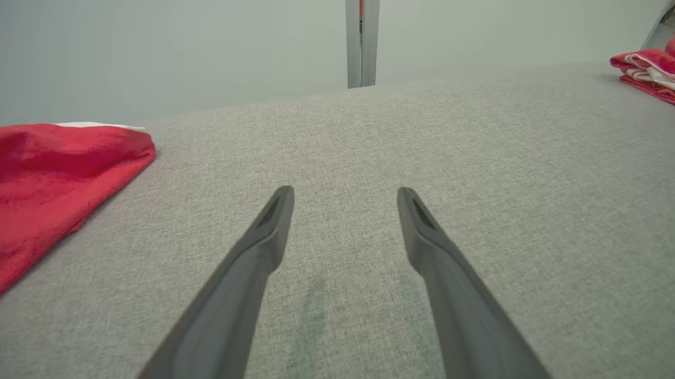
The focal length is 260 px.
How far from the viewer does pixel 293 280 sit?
0.141 m

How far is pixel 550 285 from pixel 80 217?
30.6cm

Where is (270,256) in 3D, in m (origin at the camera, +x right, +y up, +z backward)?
(-0.022, -0.024, -0.082)

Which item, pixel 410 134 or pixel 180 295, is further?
pixel 410 134

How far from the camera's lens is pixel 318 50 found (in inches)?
23.39

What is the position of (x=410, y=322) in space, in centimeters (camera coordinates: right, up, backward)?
(3.5, -7.0, -12.4)

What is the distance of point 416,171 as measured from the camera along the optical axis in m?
0.201

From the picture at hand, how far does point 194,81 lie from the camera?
22.68 inches

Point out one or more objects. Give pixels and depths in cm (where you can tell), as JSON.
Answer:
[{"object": "metal post", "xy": [362, 42], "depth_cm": 60.8}, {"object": "red-and-white garment", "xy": [646, 68]}]

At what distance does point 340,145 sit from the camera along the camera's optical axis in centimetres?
23.5

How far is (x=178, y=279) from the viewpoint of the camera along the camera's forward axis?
14.5 cm

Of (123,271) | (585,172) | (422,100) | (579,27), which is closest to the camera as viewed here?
(123,271)

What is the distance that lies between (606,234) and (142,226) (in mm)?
307

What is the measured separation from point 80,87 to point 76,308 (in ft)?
2.066

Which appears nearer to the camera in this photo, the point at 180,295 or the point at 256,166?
the point at 180,295

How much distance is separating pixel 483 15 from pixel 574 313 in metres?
0.743

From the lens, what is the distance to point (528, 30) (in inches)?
26.78

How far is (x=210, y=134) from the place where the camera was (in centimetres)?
26.9
